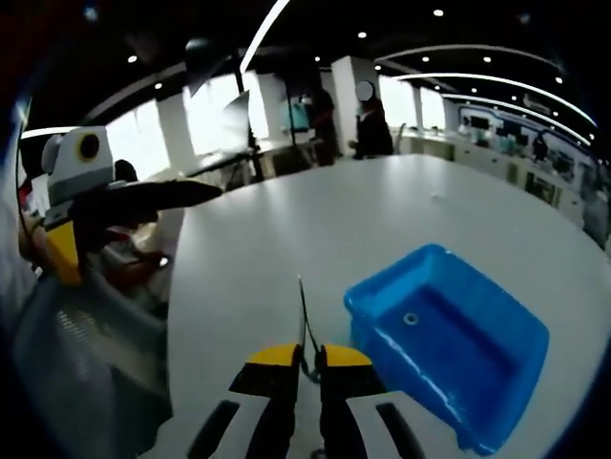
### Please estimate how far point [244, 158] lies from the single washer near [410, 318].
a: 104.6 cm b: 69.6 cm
b

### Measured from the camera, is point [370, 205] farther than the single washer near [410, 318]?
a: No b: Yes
b

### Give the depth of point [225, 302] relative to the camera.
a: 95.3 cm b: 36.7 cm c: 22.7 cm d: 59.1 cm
c

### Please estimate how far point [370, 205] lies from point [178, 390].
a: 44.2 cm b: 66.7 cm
a

